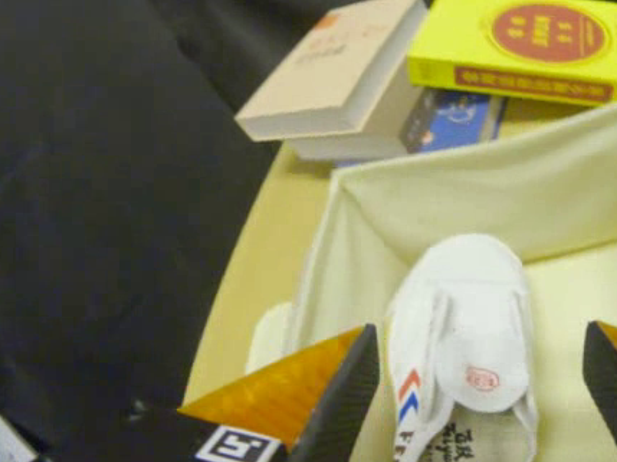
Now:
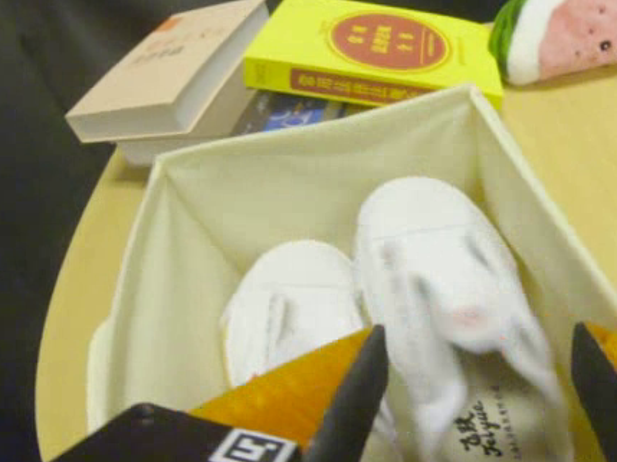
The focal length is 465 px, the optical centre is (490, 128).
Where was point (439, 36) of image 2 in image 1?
[597, 25]
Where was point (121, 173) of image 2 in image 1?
[292, 166]
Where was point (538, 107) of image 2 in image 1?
out of view
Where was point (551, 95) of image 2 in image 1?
out of view
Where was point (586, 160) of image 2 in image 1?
out of view
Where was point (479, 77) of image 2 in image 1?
out of view
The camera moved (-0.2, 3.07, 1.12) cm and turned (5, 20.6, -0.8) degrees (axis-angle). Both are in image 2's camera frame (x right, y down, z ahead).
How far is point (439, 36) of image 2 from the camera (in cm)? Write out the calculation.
Match in image 1: (597, 25)
Lens distortion: too large to triangulate
Depth by eye ≈ 51.6 cm
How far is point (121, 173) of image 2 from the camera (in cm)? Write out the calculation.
Match in image 1: (292, 166)
Lens distortion: too large to triangulate
Depth by eye ≈ 42.5 cm
